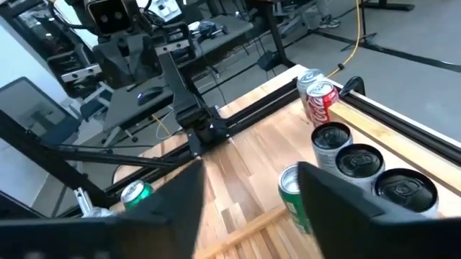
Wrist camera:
> Is the dark-topped can near [404, 186] within the 20 inches mark from the gripper's fingertips when measured in a straight line?
a: No
b: Yes
b
> Hey, the place where the green aluminium soda can near [137, 191] is: how would the dark-topped can near [404, 186] have to move to get there, in the camera's left/right, up/down and forward/back?
a: left: 15.0 inches, down: 2.7 inches and forward: 9.3 inches
b: right: 15.0 inches, down: 2.7 inches and forward: 9.3 inches
c: right: 15.0 inches, up: 2.7 inches and forward: 9.3 inches
d: left: 15.0 inches, up: 2.7 inches and forward: 9.3 inches
a
